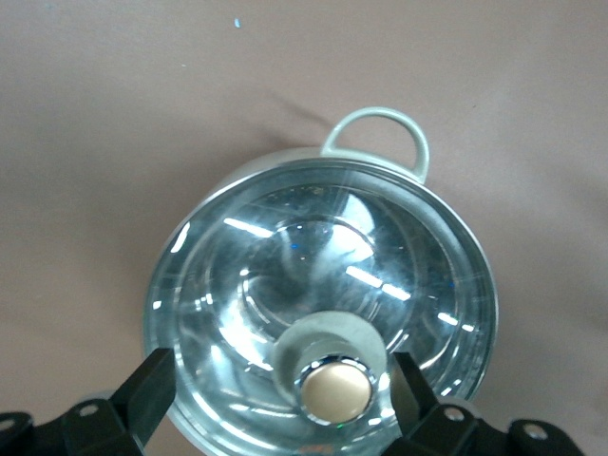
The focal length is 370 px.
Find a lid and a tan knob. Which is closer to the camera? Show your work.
Lid: pixel (313, 241), depth ≈ 32.5 cm
Tan knob: pixel (336, 389), depth ≈ 18.7 cm
Compare the depths: 18.7 < 32.5
Closer: tan knob
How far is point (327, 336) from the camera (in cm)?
20.2
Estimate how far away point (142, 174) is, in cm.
34.4
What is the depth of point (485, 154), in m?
0.36
